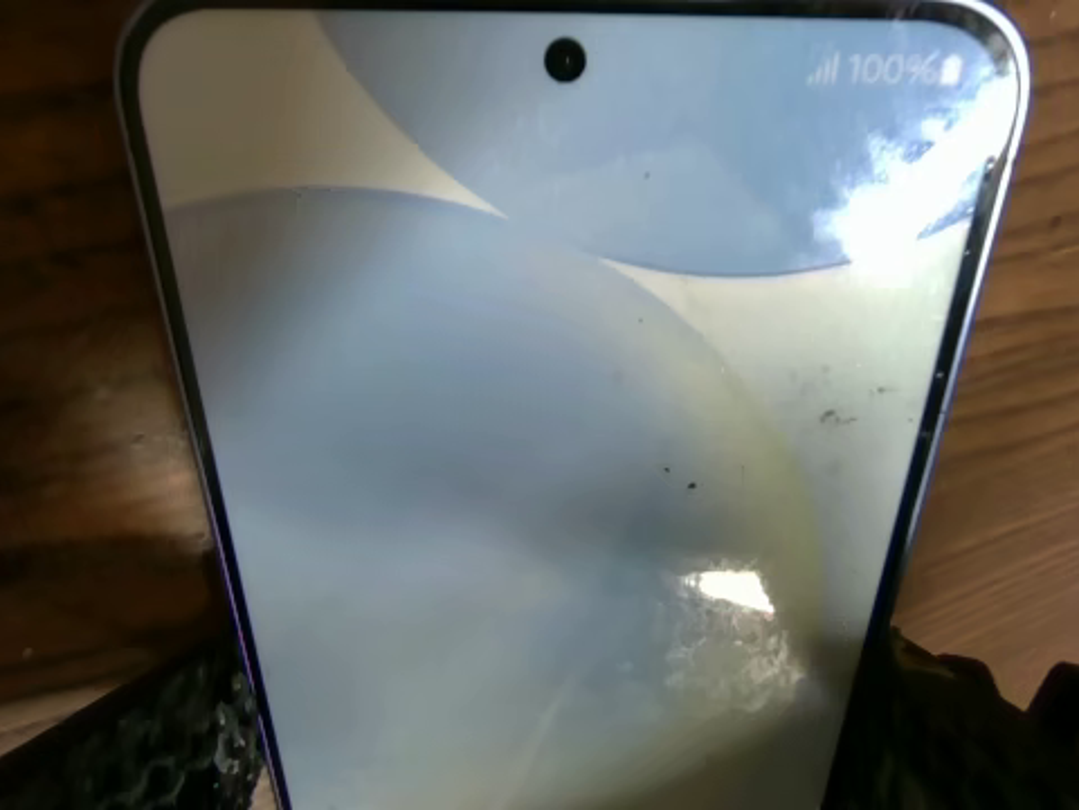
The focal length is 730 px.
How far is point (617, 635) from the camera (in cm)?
8.8
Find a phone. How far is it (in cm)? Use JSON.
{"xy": [569, 239], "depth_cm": 6.9}
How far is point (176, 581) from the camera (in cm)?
8.7
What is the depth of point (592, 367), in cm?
7.4
